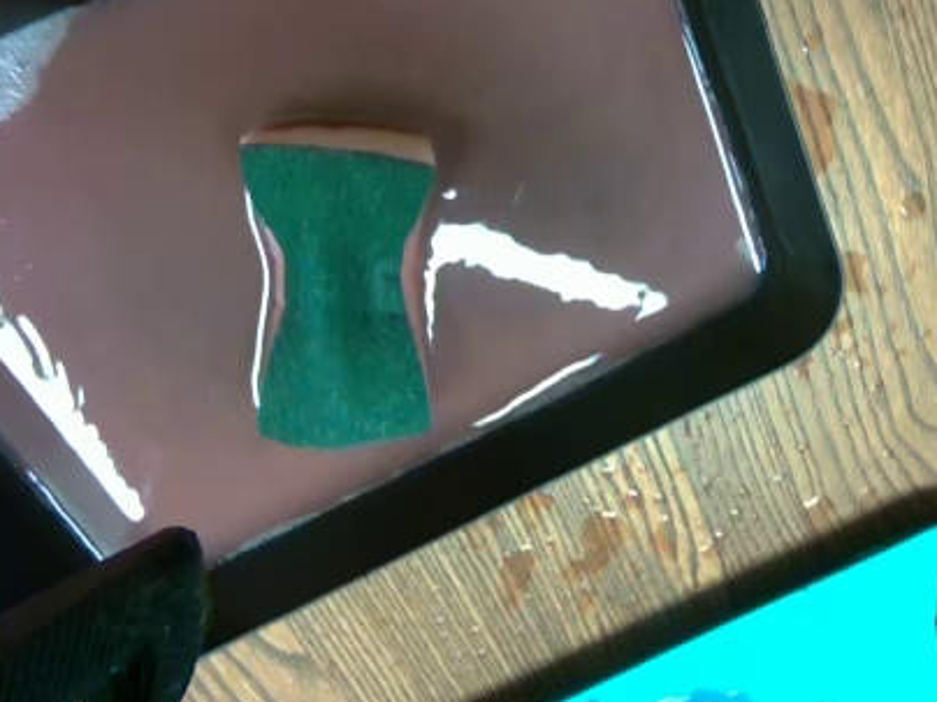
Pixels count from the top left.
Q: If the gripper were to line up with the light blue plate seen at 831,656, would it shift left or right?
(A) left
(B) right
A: (B) right
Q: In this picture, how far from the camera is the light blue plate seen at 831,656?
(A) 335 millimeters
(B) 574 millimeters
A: (A) 335 millimeters
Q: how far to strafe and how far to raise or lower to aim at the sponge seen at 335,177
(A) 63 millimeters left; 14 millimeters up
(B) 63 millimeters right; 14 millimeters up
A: (A) 63 millimeters left; 14 millimeters up
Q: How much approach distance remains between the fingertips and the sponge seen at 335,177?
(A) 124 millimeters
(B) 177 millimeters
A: (A) 124 millimeters
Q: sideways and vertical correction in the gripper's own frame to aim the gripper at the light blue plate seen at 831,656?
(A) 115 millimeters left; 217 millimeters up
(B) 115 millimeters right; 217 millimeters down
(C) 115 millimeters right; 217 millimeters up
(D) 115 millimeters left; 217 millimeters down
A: (B) 115 millimeters right; 217 millimeters down
